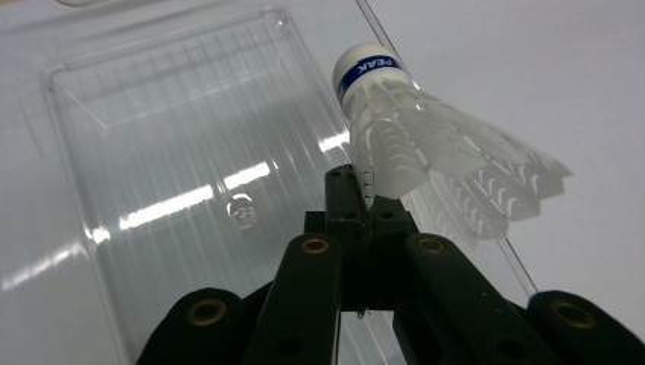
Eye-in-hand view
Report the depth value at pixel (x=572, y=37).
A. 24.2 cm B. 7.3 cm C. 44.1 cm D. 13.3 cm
A.
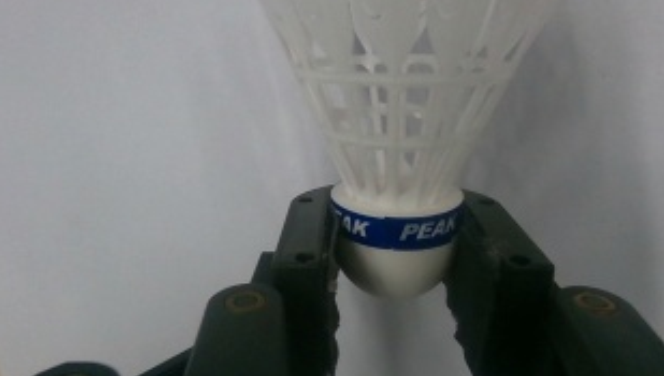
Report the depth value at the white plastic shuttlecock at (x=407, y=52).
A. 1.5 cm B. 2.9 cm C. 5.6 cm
C.
